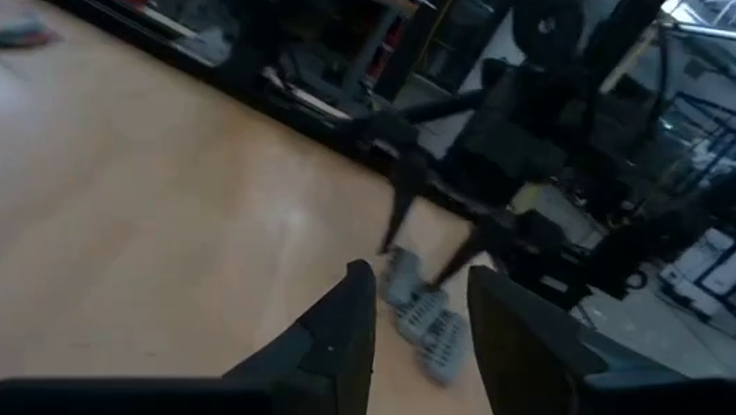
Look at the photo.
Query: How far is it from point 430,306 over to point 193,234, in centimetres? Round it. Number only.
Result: 19
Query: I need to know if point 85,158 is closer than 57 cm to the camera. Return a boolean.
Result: true
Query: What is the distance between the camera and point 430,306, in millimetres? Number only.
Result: 358
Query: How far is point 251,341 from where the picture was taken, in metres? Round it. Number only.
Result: 0.25
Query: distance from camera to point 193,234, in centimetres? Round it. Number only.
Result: 29
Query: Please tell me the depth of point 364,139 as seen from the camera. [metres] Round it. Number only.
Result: 0.56
